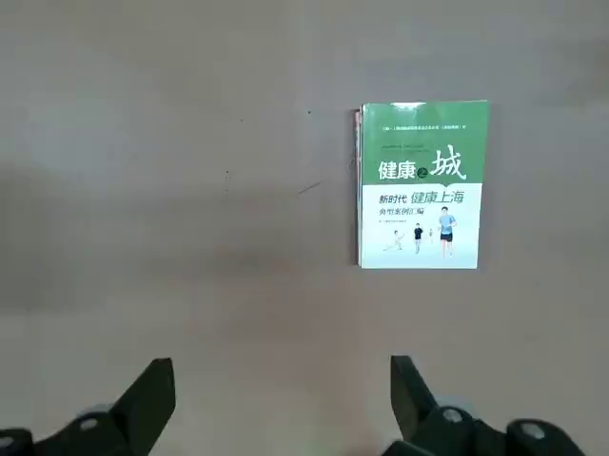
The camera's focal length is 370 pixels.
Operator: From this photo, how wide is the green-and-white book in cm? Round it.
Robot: For the green-and-white book, the width is 18 centimeters.
